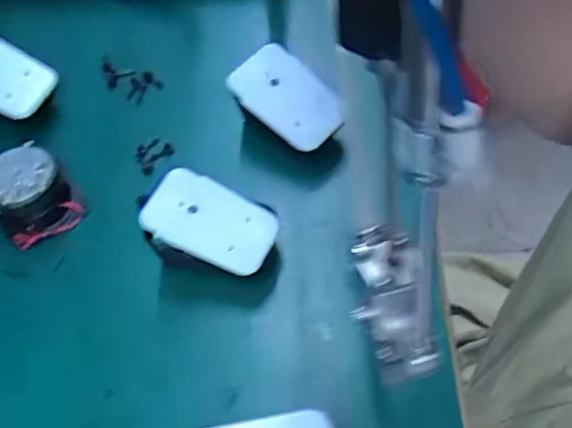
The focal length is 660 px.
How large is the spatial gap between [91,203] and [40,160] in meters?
0.04

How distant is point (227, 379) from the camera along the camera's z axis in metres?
0.35

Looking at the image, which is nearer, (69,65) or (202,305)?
(202,305)

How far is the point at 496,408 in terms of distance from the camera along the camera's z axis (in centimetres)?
32.4

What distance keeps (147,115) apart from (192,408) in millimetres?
217

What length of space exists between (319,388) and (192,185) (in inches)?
5.23

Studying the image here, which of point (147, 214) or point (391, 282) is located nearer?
point (391, 282)

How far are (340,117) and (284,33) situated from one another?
10.0 centimetres

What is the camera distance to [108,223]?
411mm

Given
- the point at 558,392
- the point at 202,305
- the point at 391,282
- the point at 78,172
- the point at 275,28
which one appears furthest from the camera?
the point at 275,28

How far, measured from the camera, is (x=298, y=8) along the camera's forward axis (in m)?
0.47

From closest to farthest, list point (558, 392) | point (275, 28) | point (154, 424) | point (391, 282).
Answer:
point (391, 282)
point (558, 392)
point (154, 424)
point (275, 28)

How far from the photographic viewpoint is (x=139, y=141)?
44.8 centimetres

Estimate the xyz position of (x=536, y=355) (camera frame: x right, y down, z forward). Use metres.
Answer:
(0.111, 0.063, 0.287)

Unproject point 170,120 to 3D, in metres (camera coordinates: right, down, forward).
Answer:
(-0.079, -0.063, 0.459)

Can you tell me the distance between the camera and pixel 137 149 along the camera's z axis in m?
0.44

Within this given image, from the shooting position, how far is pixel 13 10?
52.3 cm

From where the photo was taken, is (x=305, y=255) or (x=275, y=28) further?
(x=275, y=28)

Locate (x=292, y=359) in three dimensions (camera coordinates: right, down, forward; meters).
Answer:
(0.004, 0.079, 0.352)

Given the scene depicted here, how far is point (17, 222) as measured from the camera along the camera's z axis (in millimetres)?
406

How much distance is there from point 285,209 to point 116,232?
0.10 metres

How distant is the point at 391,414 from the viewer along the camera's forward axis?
12.90 inches

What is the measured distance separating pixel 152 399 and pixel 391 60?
0.23 meters
